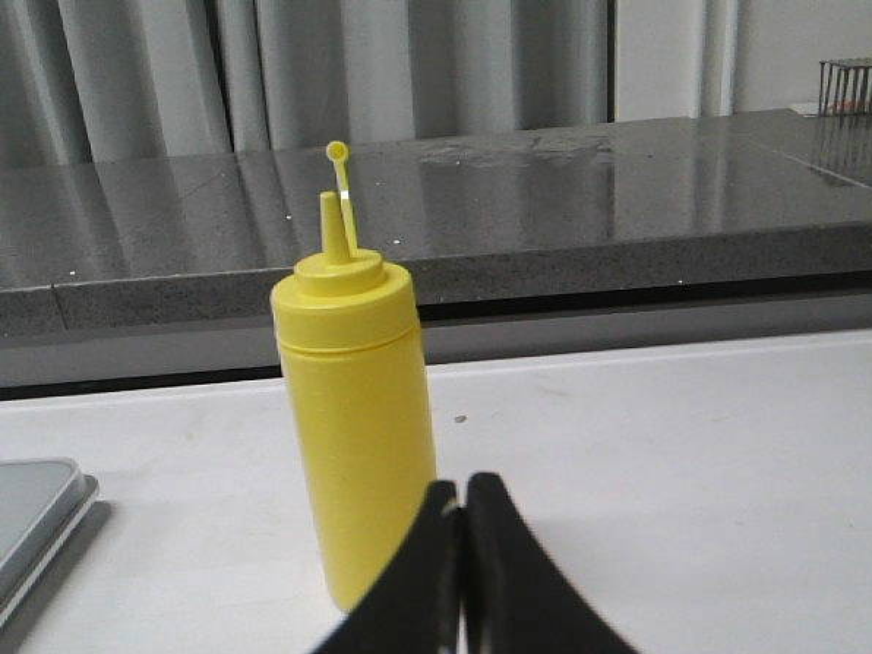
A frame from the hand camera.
[request] Which way must you shift to be aligned with the tall yellow plastic squeeze bottle at (348,335): left or right?
[reply] Left
[request] Would the tall yellow plastic squeeze bottle at (348,335) remain out ahead of the end effector after it moves 400 mm forward? (yes/no)
[reply] No
